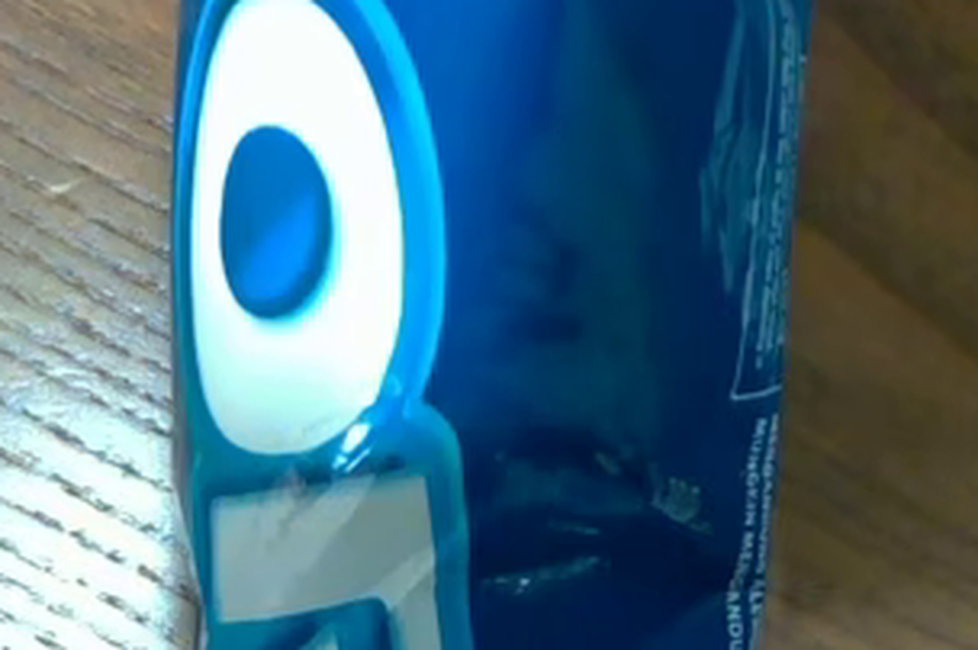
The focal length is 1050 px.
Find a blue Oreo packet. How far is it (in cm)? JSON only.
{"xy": [497, 4], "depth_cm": 6.0}
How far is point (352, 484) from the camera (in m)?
0.064
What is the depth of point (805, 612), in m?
0.113
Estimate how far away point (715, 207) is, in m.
0.069
